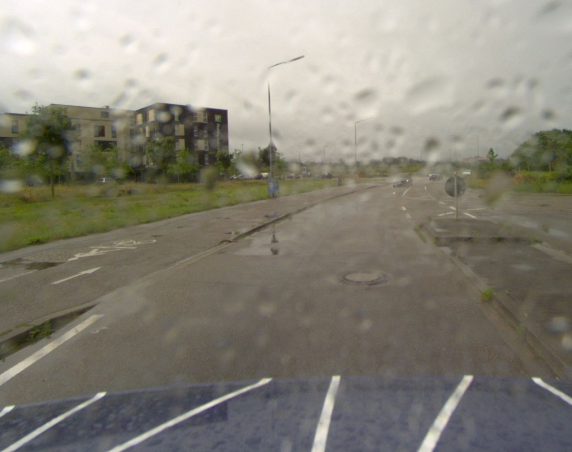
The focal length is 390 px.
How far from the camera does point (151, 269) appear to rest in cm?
754

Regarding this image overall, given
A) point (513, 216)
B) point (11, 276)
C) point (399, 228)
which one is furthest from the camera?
point (513, 216)

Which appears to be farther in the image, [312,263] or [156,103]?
[156,103]

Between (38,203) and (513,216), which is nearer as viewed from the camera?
(513,216)

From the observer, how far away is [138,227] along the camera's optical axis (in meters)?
13.0

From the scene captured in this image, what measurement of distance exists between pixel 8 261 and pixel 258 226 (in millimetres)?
5985

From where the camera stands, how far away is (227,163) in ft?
164

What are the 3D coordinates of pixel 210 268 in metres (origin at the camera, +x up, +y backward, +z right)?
(-0.72, -7.34, -1.27)

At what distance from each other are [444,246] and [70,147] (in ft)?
90.0

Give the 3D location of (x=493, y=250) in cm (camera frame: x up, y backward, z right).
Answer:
(-51, -775, 437)

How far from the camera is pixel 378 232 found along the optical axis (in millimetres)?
10459

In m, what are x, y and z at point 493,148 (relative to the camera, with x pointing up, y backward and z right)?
(14.24, -66.85, 38.77)

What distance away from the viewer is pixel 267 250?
879 cm

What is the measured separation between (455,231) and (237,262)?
5424mm

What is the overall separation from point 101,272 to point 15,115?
82890 millimetres

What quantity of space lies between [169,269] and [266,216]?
789 centimetres

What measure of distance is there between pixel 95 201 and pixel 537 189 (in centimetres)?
3179

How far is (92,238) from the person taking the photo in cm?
1108

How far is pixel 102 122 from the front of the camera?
83260mm

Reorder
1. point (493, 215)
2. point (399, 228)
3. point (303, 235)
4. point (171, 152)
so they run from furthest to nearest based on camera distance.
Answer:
point (171, 152)
point (493, 215)
point (399, 228)
point (303, 235)

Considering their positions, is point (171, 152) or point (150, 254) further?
point (171, 152)

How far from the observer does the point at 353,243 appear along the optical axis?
9.17 m

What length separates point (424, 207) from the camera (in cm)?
1786
